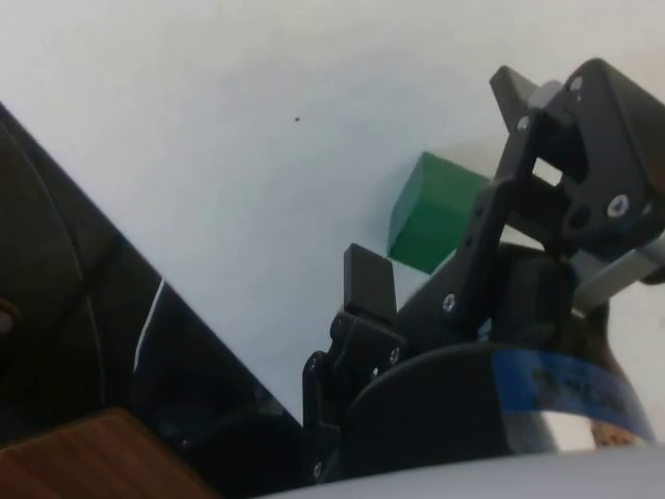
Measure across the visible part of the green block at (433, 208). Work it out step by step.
Physical span ≈ 6.7 cm
Opposite edges: (409, 265), (454, 163)
Apparent span = √((454 − 409)² + (265 − 163)²) = 111 px
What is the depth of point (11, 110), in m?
0.405
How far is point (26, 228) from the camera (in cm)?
155.2
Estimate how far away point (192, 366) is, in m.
1.718
